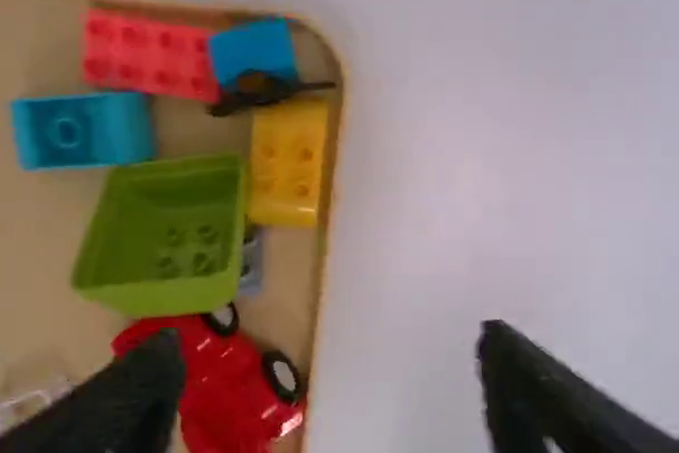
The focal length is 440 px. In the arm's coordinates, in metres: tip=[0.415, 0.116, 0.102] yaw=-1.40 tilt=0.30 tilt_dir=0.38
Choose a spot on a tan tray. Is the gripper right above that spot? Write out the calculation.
Tan tray: pixel (318, 247)
Spot straight below the gripper: (348, 218)
Error right in the picture ≈ -0.015 m
Error up in the picture ≈ -0.015 m
Picture right, in the arm's axes = (cos(yaw), sin(yaw)) = (cos(-1.40), sin(-1.40)) = (0.170, -0.985)
Picture up, in the arm's axes = (-sin(yaw), cos(yaw)) = (0.985, 0.170)
Move = error right * picture right + error up * picture up = -0.015 * (0.170, -0.985) + (-0.015) * (0.985, 0.170) = (-0.017, 0.012) m
Goal = tip + move = (0.415, 0.116) + (-0.017, 0.012) = (0.398, 0.128) m
Length of the move = sqrt((-0.017)^2 + 0.012^2) = 0.021 m
Lined up (within 0.02 m)? 0.021 >= 0.02, so no
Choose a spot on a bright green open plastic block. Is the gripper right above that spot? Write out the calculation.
Bright green open plastic block: pixel (164, 233)
Spot straight below the gripper: (348, 218)
Error right in the picture ≈ -0.079 m
Error up in the picture ≈ -0.001 m
Picture right, in the arm's axes = (cos(yaw), sin(yaw)) = (cos(-1.40), sin(-1.40)) = (0.170, -0.985)
Picture up, in the arm's axes = (-sin(yaw), cos(yaw)) = (0.985, 0.170)
Move = error right * picture right + error up * picture up = -0.079 * (0.170, -0.985) + (-0.001) * (0.985, 0.170) = (-0.014, 0.078) m
Goal = tip + move = (0.415, 0.116) + (-0.014, 0.078) = (0.401, 0.194) m
Length of the move = sqrt((-0.014)^2 + 0.078^2) = 0.079 m
Lined up (within 0.02 m)? 0.079 >= 0.02, so no
